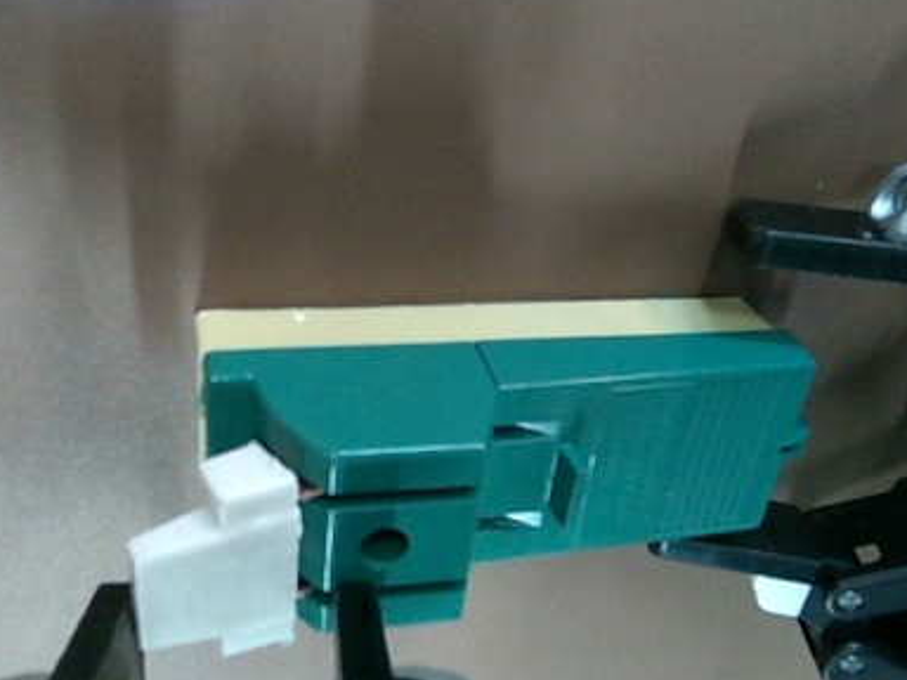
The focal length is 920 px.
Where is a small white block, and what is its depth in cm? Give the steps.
Position in the image: (216, 572)
Edge pixels: (128, 550), (296, 550)
Span in the image = 296 - 128 = 168 px
True span: about 2.7 cm
Distance from the camera = focal length * true span / span in the image = 920 * 2.7 / 168 = 14.8 cm
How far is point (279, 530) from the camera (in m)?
0.145
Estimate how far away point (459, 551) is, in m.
0.156
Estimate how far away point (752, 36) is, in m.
0.172
